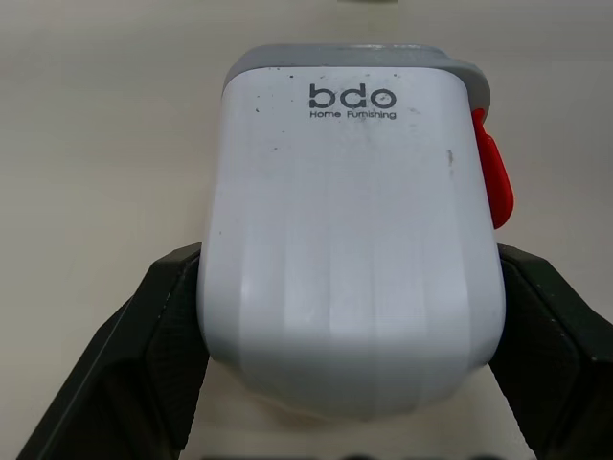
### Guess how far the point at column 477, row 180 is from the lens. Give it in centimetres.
7.9 centimetres.

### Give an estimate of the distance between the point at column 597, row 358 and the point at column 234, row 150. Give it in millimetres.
74 millimetres.

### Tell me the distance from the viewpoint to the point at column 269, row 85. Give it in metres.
0.085 metres.

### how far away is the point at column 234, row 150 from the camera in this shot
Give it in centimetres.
8.1 centimetres.

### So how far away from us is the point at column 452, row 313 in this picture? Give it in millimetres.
64 millimetres.

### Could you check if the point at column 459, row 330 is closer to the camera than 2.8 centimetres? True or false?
False.

